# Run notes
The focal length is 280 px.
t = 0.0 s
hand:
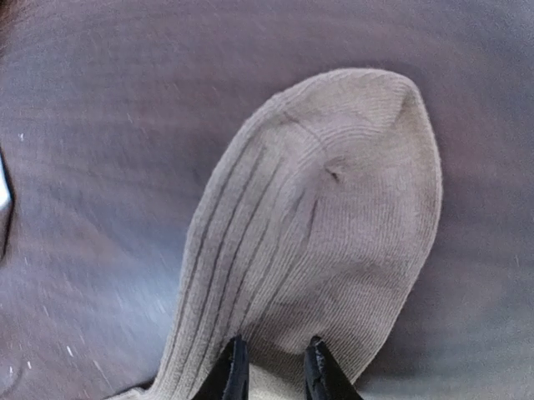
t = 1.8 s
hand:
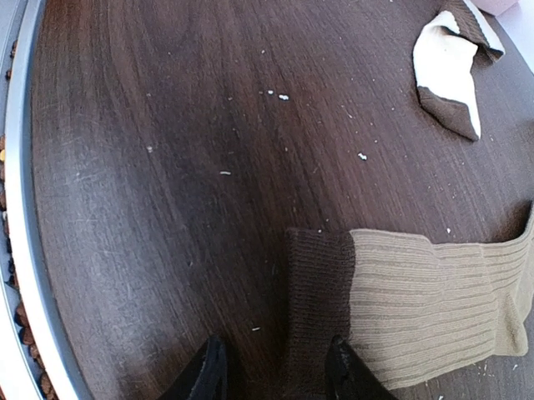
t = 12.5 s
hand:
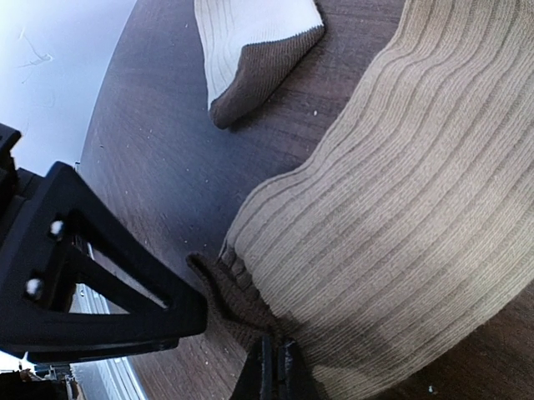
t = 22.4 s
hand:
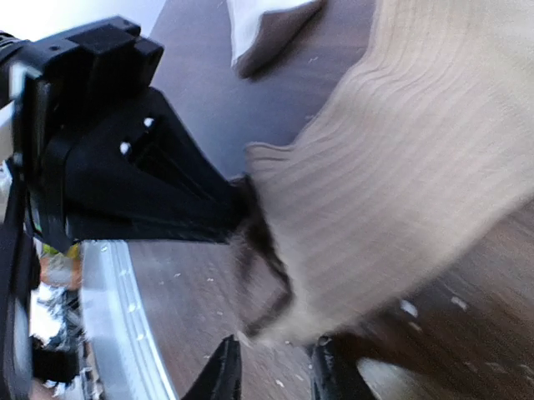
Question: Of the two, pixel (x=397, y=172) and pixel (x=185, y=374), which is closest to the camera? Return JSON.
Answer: {"estimate": "pixel (x=397, y=172)"}

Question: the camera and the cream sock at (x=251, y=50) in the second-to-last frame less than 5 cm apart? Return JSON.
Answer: {"estimate": false}

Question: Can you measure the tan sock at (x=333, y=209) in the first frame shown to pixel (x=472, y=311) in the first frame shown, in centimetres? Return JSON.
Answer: {"estimate_cm": 6.9}

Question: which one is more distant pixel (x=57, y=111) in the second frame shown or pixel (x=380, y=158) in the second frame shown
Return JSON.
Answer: {"estimate": "pixel (x=380, y=158) in the second frame shown"}

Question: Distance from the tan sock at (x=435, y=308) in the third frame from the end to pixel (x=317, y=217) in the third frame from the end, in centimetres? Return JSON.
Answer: {"estimate_cm": 8.4}

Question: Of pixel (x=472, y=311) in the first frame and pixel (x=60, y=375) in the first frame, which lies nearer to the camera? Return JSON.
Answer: {"estimate": "pixel (x=472, y=311) in the first frame"}

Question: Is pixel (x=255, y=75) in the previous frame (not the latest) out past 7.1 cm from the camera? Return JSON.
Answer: {"estimate": true}

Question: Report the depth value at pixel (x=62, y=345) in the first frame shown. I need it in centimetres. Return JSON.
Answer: {"estimate_cm": 12.0}

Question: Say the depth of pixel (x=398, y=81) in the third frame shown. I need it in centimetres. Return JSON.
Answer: {"estimate_cm": 7.2}

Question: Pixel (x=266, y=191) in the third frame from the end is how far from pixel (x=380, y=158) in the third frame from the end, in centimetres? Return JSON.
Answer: {"estimate_cm": 6.8}

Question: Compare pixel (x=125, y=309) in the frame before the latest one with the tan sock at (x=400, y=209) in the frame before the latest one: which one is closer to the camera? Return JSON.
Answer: {"estimate": "tan sock at (x=400, y=209) in the frame before the latest one"}

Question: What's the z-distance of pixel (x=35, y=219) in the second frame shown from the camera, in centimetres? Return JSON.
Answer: {"estimate_cm": 8.9}

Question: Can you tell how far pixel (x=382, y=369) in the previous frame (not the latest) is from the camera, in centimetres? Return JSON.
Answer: {"estimate_cm": 6.8}

